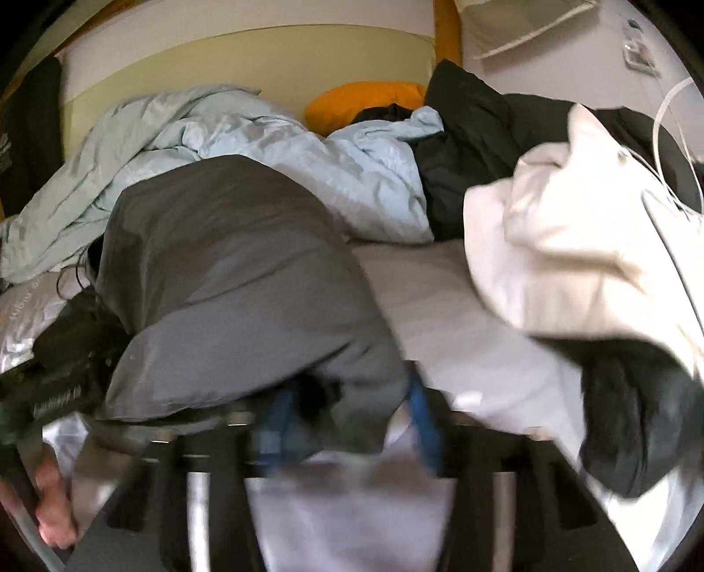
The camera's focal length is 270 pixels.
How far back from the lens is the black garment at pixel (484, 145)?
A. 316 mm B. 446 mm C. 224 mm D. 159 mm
A. 316 mm

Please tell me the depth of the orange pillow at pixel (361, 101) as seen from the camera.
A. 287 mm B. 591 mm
B. 591 mm

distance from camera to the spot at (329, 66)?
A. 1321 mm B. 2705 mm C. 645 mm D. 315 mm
C. 645 mm

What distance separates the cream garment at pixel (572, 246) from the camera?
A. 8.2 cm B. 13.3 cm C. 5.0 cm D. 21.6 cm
B. 13.3 cm

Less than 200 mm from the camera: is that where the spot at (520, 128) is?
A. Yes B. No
B. No

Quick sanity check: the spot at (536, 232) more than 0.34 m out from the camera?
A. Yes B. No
B. No

